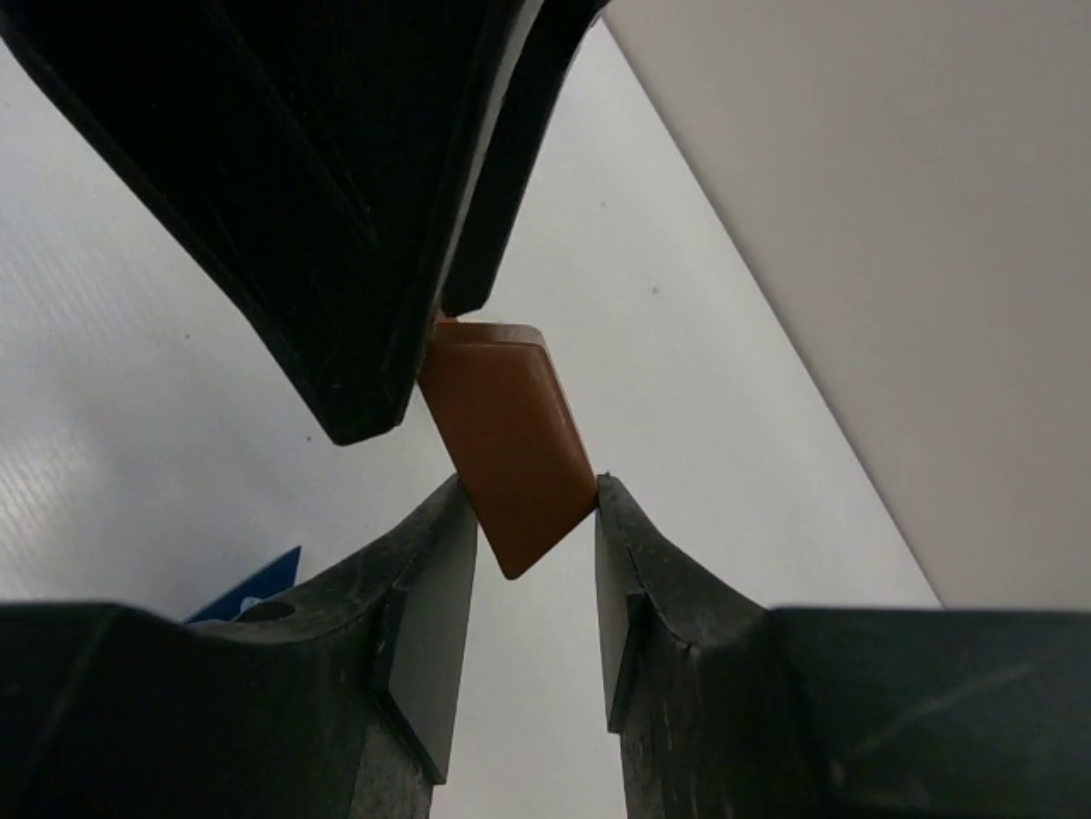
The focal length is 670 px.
Operator: The brown block — real length? In centimetres, please.
Robot: The real-world length of the brown block comes to approximately 4.7 centimetres.
Operator: The brown block less wide than 4.9 centimetres?
Robot: yes
